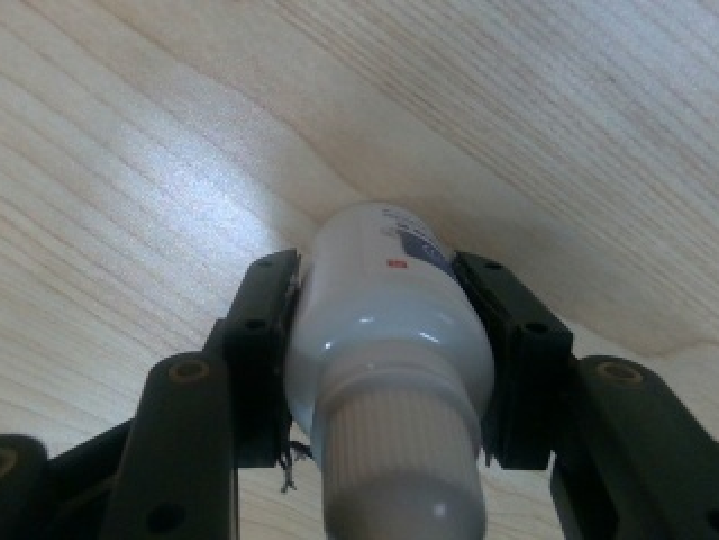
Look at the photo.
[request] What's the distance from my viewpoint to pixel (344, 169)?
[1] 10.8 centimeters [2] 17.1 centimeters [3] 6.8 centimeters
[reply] [1]
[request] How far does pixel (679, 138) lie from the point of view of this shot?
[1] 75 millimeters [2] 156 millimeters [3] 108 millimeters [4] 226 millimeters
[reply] [3]
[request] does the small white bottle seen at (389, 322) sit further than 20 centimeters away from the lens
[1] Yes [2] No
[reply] [2]
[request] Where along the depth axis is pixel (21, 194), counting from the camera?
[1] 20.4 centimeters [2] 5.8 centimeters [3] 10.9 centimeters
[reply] [3]
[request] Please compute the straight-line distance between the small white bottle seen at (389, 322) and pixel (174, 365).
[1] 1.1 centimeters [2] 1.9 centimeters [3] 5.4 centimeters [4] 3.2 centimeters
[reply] [4]
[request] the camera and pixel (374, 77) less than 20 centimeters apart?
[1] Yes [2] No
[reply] [1]
